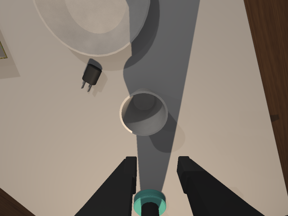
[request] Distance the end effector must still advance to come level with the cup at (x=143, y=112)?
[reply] The cup at (x=143, y=112): 17.2 cm.
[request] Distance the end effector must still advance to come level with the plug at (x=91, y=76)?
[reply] The plug at (x=91, y=76): 16.8 cm.
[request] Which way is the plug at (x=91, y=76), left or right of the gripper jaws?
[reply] Pretty sure it's left.
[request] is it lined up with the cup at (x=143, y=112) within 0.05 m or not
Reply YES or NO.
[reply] YES
